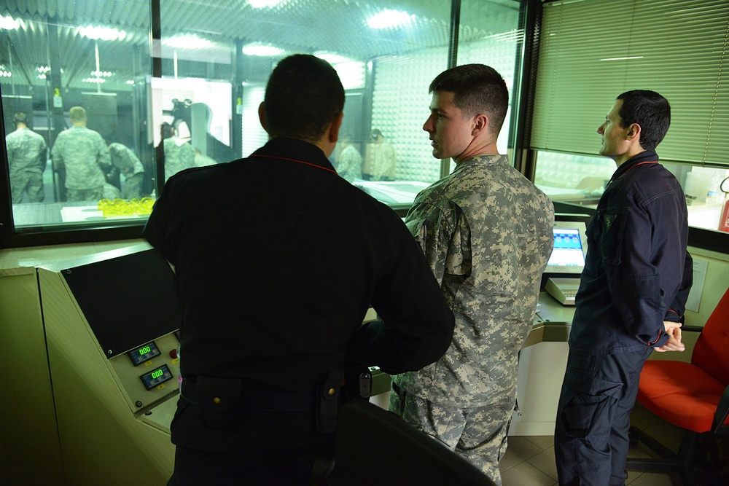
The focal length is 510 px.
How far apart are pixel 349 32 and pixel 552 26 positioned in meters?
1.36

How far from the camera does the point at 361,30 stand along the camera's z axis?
3.22 meters

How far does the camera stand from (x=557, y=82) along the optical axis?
338cm

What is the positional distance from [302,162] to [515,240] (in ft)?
2.17

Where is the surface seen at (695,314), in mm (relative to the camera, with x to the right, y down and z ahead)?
(1718, 370, 2652)

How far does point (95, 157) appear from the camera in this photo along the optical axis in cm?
263

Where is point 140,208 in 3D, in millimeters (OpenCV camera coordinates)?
(-1166, -178, 2660)

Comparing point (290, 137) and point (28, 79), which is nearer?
point (290, 137)

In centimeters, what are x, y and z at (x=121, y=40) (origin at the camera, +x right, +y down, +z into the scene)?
(-120, -100, 253)

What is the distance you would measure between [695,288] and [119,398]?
268 centimetres

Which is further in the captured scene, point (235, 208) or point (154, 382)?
point (154, 382)

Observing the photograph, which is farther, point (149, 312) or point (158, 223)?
point (149, 312)

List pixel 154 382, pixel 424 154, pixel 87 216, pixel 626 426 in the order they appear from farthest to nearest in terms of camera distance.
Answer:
1. pixel 424 154
2. pixel 87 216
3. pixel 626 426
4. pixel 154 382

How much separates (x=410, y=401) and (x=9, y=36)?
88.0 inches

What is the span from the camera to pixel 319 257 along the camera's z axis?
0.88 meters

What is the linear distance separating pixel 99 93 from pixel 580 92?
2776 mm

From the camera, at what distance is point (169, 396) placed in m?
1.42

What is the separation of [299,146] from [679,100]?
8.39 feet

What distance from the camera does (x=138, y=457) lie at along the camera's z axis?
1.40 m

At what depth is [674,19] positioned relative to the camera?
2693mm

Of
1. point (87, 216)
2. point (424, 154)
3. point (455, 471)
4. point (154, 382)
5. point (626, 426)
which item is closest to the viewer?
point (455, 471)

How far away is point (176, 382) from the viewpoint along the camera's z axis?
4.80ft

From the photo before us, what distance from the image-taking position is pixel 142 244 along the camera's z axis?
5.10 feet
